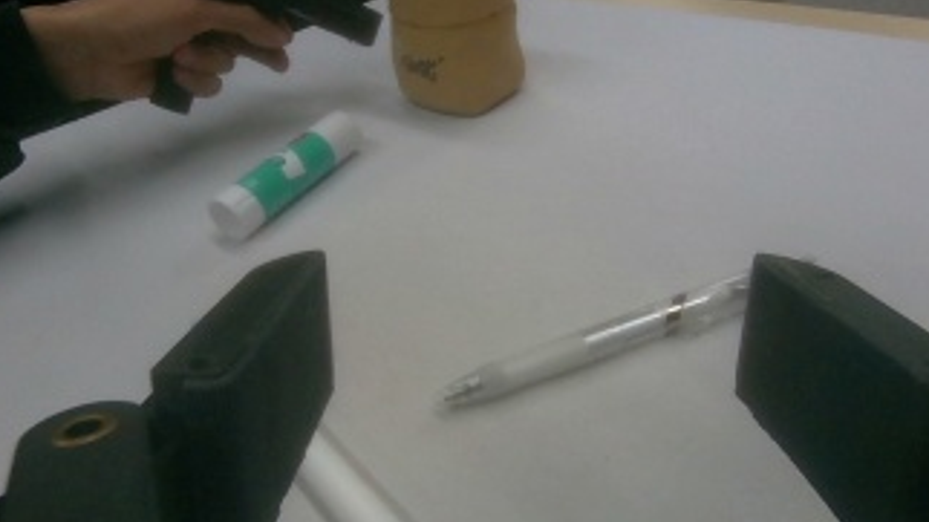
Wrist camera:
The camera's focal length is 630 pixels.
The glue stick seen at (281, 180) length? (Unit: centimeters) 9.7 cm
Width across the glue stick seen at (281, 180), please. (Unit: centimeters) 2.5 cm
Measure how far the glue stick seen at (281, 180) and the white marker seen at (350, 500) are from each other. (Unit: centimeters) 19.1 cm
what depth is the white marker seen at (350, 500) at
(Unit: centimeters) 18.6 cm
